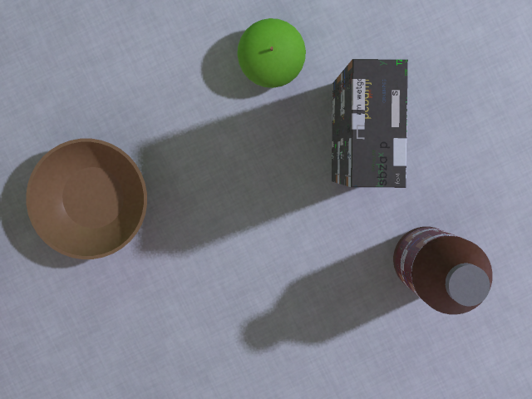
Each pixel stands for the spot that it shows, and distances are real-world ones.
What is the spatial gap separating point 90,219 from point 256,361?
0.663 ft

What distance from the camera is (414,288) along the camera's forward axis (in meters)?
0.746

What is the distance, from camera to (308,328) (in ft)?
2.803

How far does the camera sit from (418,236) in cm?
79.4

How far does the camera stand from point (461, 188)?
0.849 m

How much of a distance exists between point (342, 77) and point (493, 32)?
7.66 inches

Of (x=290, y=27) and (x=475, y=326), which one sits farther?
(x=475, y=326)

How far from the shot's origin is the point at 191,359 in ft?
2.808

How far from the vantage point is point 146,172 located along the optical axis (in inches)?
33.42

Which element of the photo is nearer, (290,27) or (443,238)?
(443,238)

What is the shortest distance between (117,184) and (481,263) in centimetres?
33.8

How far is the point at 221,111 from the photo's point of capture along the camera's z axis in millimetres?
847

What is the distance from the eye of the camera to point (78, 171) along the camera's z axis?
2.772 feet

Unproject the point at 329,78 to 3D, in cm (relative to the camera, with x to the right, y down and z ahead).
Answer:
(5.8, -11.1, 84.5)

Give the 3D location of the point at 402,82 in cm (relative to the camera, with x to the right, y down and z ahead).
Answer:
(9.6, -8.2, 64.8)

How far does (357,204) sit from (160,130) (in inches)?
7.62
